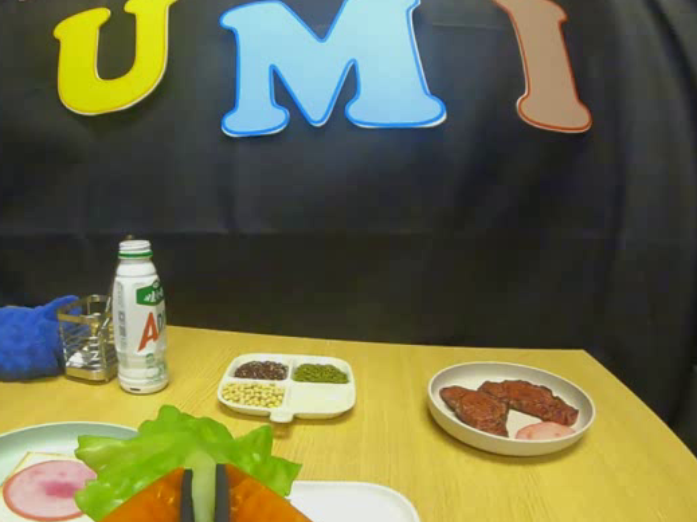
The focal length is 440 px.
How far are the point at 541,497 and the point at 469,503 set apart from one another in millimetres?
71

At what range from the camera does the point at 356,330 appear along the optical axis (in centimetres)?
72.5

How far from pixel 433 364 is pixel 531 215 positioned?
31.2 centimetres

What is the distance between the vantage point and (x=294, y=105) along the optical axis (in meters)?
0.68

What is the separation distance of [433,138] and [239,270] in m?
0.40

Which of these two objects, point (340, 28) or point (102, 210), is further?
point (102, 210)

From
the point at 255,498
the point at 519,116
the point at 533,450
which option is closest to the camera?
the point at 255,498

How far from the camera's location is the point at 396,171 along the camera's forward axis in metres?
0.67

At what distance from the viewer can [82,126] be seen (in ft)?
2.42

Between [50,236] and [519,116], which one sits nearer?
[519,116]

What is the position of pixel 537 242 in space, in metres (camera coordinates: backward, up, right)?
(-0.681, 0.041, 0.318)

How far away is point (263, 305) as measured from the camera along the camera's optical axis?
72.8cm

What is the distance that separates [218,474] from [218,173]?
659 mm

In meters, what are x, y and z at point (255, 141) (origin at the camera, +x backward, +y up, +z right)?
(-0.694, 0.229, -0.142)

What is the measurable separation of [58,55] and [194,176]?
1.698ft

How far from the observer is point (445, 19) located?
627 mm

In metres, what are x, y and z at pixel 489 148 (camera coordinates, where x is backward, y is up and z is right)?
(-0.657, 0.202, 0.234)

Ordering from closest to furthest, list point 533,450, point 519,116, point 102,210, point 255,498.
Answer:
point 255,498 → point 533,450 → point 519,116 → point 102,210

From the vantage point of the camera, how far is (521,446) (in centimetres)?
35.4

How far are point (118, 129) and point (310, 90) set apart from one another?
0.38 m

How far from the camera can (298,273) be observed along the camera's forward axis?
714 millimetres

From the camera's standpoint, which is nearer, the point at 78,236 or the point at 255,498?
the point at 255,498

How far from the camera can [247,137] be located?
0.70 m
